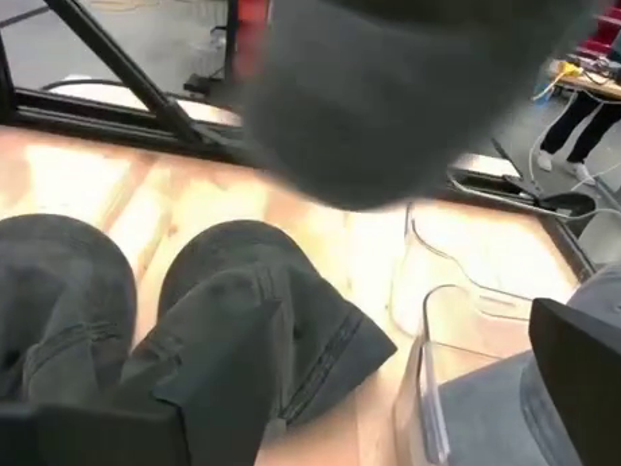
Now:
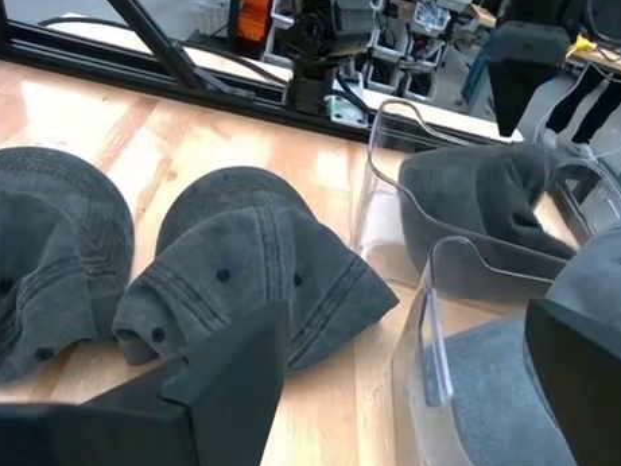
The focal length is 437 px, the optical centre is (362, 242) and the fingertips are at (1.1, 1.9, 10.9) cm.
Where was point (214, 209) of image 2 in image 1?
[214, 267]
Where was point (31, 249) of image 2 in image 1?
[37, 320]
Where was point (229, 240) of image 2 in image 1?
[229, 300]
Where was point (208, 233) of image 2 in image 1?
[208, 294]
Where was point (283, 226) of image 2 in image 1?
[281, 282]
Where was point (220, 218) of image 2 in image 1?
[219, 278]
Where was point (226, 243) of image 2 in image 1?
[225, 303]
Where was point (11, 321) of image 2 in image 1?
[18, 394]
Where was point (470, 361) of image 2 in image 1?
[469, 410]
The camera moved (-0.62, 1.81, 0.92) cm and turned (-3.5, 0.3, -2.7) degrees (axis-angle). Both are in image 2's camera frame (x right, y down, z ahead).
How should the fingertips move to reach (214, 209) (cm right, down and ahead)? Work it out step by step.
Match in image 1: (214, 267)
Lens distortion: small
Without the rotation = (214, 267) rotated by (3.5, -0.3, 2.7) degrees = (211, 233)
Parallax in y = 233 - 209 = 24 px
Pixels from centre = 233 - 242 = -9 px
Depth = (focal length * move down - pixels from centre * move ahead) / parallax = (437 * 1.81 - (-9) * 0.92) / 24 = (790.97 - (-8.28)) / 24 = 799.25 / 24 = 33.3 cm
Right of the camera = (x - centre x) * depth / focal length = (214 - 362) * 33.3 / 437 = -11.3 cm
Down from the camera = (y - centre y) * depth / focal length = (209 - 242) * 33.3 / 437 = -2.5 cm
Offset = (right, down, depth) - fingertips = (-11.3, -2.5, 33.3) - (1.1, 1.9, 10.9) = (-12.4, -4.4, 22.4) cm
Between the fingers? no
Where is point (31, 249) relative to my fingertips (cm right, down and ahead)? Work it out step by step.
Match in image 1: (37, 320)
Lens distortion: small
Without the rotation = (37, 320) rotated by (3.5, -0.3, 2.7) degrees = (33, 278)
Parallax in y = 278 - 249 = 29 px
Pixels from centre = 278 - 242 = 36 px
Depth = (focal length * move down - pixels from centre * move ahead) / parallax = (437 * 1.81 - 36 * 0.92) / 29 = (790.97 - 33.12) / 29 = 757.85 / 29 = 26.1 cm
Right of the camera ≈ -20.0 cm
Down from the camera ≈ 0.5 cm
Offset = (right, down, depth) - fingertips = (-20.0, 0.5, 26.1) - (1.1, 1.9, 10.9) = (-21.1, -1.4, 15.2) cm
Between the fingers? no
